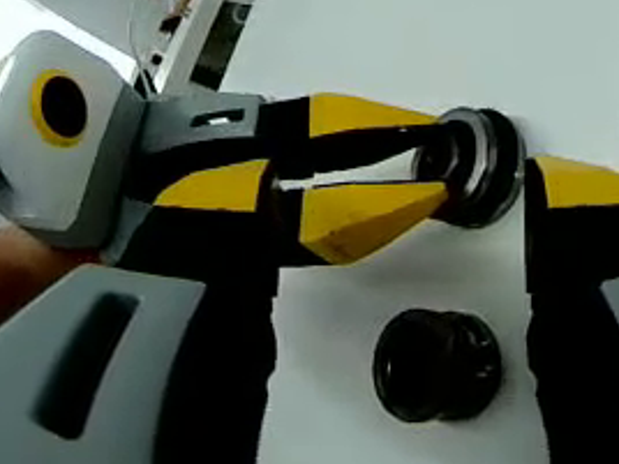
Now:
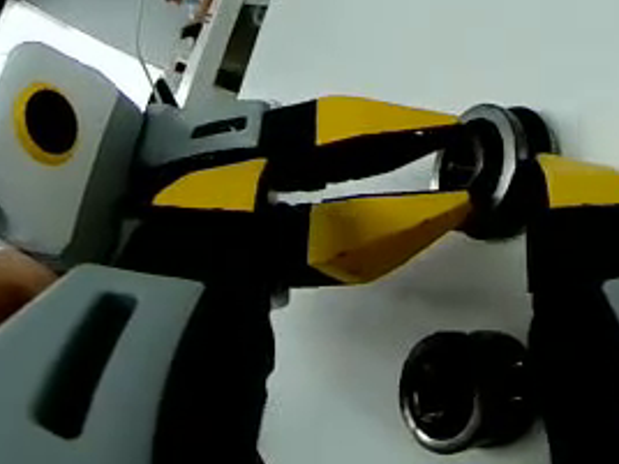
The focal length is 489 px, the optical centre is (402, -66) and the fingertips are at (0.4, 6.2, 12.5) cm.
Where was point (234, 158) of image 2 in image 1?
[236, 154]
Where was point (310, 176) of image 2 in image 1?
[302, 165]
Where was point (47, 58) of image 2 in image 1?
[61, 47]
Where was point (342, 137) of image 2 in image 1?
[334, 131]
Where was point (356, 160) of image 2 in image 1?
[345, 152]
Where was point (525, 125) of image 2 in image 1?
[495, 127]
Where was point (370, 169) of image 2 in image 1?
[357, 161]
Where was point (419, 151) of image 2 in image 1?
[401, 146]
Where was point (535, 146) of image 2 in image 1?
[505, 146]
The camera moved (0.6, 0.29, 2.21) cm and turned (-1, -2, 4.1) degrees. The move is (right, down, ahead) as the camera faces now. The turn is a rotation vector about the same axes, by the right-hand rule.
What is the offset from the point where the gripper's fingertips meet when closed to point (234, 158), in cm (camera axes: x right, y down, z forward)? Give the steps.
Same point in image 1: (236, 154)
Lens distortion: large, but it has little effect on this depth
Corrected for the turn = (236, 154) rotated by (1, 2, -4.1) degrees = (271, 152)
Parallax in x = 271 − 234 = 37 px
Pixels from centre = 271 − 402 = -131 px
Depth = (focal length × move right − pixels from centre × move ahead) ÷ parallax = (489 × 0.6 − (-131) × 2.21) ÷ 37 = (293.4 − (-289.51)) ÷ 37 = 582.91 ÷ 37 = 15.8 cm
Right of the camera ≈ -6.1 cm
Down from the camera ≈ 8.2 cm
From the fingertips = (right, down, depth) − fingertips = (-6.1, 8.2, 15.8) − (0.4, 6.2, 12.5) = (-6.5, 2.0, 3.3) cm
Between the fingers? no
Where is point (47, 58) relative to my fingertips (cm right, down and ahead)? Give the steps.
Same point in image 1: (61, 47)
Lens distortion: too large to triangulate
Depth by eye ≈ 13.1 cm
Right of the camera ≈ -12.1 cm
Down from the camera ≈ 4.3 cm
From the fingertips = (right, down, depth) − fingertips = (-12.1, 4.3, 13.1) − (0.4, 6.2, 12.5) = (-12.5, -1.9, 0.6) cm
Between the fingers? no
